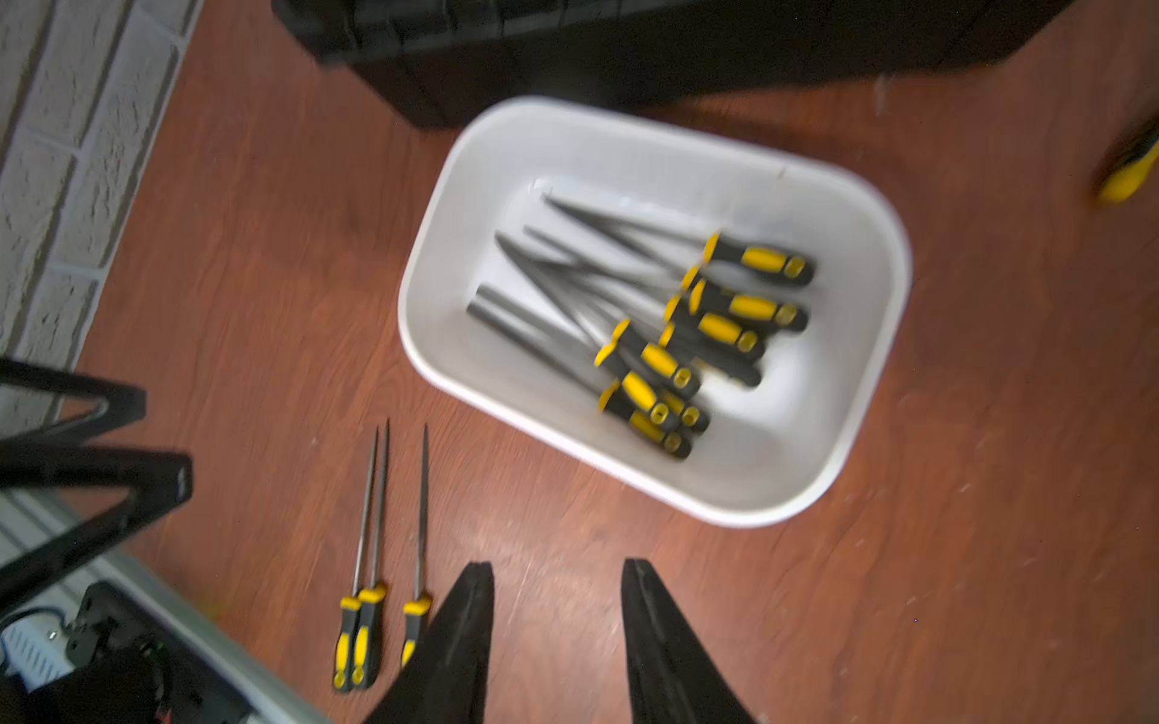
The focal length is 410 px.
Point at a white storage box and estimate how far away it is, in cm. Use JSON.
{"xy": [646, 169], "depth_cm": 23.9}
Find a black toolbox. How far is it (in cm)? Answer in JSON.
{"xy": [444, 56], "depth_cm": 21.0}
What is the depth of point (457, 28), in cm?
18.3
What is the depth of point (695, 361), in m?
0.247
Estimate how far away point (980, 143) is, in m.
0.234
